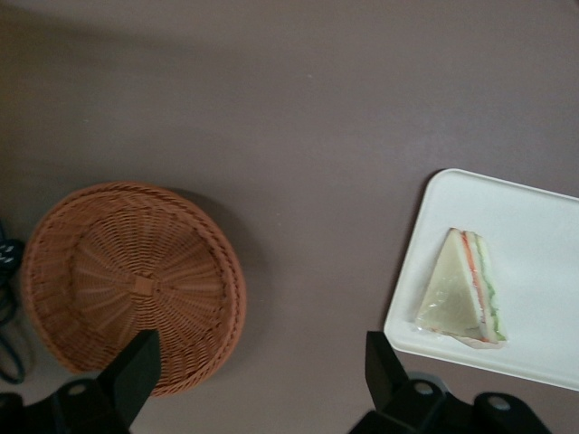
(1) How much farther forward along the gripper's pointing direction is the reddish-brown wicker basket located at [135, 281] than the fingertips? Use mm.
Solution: 312mm
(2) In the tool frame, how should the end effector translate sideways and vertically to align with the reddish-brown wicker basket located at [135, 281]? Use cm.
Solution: left 20.3cm / down 8.3cm
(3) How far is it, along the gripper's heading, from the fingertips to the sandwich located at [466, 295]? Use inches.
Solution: 10.1in
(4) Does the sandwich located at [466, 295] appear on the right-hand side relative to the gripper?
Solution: yes
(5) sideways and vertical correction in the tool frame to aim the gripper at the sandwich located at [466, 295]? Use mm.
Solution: right 229mm / down 82mm
